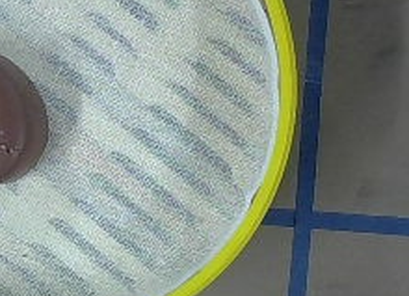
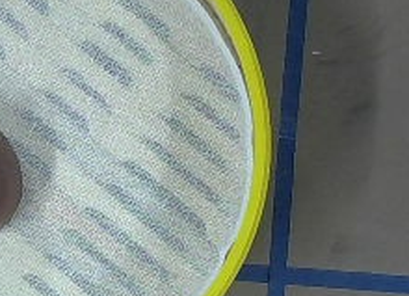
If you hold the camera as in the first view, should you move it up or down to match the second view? up
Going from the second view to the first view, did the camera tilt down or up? down
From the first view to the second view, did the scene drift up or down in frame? down
